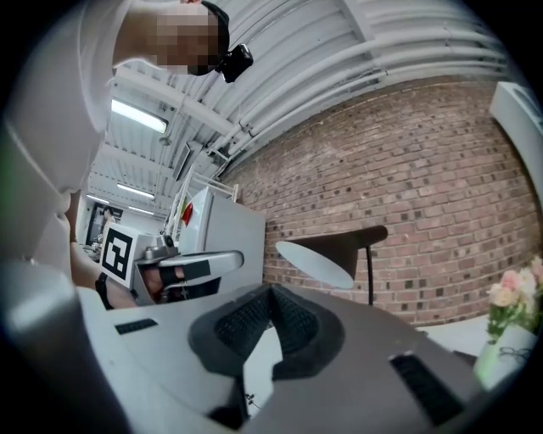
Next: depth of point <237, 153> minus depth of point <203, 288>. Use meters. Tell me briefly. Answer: by 1.52 m
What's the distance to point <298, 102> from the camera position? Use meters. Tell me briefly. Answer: It's about 0.98 m away.
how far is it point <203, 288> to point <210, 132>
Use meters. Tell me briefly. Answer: ~2.37 m
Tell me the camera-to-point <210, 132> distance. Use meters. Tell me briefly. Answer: About 1.77 m from the camera.
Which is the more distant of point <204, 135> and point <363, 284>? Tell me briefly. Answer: The more distant is point <204, 135>.
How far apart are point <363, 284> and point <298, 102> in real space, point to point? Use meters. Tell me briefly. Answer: 1.54 m
